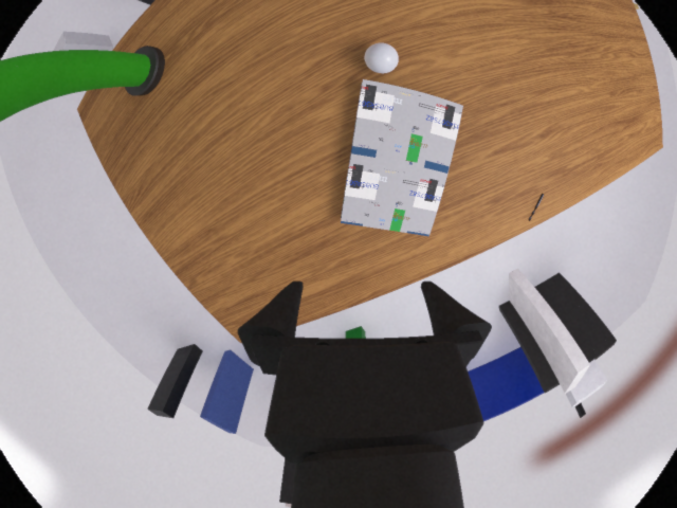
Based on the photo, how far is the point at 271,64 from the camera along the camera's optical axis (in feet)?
0.83

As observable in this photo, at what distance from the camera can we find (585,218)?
4.082 feet

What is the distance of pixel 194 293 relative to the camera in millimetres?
468

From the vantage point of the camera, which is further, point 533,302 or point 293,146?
point 533,302

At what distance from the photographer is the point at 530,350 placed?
48.81 inches

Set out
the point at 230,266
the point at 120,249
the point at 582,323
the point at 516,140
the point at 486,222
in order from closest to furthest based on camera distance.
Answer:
the point at 516,140 < the point at 486,222 < the point at 230,266 < the point at 582,323 < the point at 120,249

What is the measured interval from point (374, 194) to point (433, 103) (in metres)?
0.15

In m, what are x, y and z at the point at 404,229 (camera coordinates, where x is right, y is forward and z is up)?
(0.100, 0.355, 0.038)

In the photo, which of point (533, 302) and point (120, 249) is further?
point (120, 249)

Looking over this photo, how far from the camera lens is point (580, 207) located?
1207 millimetres

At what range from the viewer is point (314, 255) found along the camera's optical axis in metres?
0.41

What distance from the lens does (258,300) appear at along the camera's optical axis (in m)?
0.47

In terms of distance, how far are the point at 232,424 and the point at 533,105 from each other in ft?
8.27

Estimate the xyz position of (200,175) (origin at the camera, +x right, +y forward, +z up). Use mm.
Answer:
(-224, 336, 128)

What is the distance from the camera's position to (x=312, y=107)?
0.944ft

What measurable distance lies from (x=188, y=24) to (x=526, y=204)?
0.65m

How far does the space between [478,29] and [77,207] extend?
113.04 inches
